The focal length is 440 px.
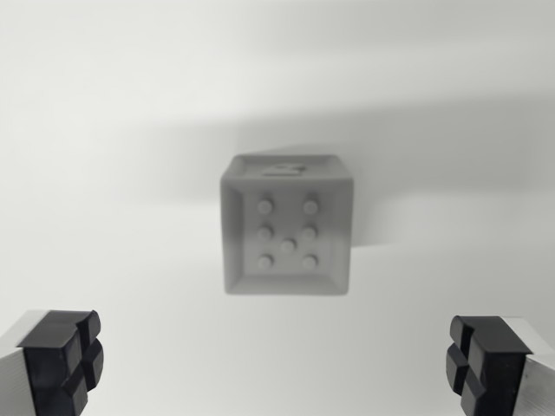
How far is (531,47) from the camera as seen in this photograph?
211 millimetres

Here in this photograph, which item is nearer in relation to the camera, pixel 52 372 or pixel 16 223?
pixel 52 372

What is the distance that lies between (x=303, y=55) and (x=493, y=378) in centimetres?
16.7

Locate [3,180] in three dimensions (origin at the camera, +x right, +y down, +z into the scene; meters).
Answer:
(-0.148, -0.015, 0.234)

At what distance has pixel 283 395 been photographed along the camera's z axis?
273 mm

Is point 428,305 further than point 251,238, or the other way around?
point 428,305

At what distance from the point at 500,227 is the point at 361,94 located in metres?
0.105

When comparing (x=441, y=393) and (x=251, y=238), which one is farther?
(x=441, y=393)

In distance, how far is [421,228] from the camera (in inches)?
9.40

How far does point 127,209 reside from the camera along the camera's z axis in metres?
0.238

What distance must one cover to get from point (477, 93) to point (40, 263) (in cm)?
25.0

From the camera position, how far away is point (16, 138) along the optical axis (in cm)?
22.7

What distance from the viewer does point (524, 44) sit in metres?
0.211

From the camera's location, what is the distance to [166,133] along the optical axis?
0.225 metres

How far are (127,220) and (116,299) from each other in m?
0.049

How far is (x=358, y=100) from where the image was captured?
0.219 metres

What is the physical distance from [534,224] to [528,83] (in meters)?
0.075

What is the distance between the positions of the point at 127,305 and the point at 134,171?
3.17 inches

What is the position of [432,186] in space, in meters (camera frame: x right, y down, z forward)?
(0.078, -0.012, 0.232)

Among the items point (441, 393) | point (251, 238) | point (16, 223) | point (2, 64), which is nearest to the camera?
point (251, 238)

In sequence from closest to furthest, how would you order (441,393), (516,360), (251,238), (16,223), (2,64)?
(516,360), (251,238), (2,64), (16,223), (441,393)

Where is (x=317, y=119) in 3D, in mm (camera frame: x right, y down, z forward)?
(17, -46, 222)

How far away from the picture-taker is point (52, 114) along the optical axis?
22.3 centimetres
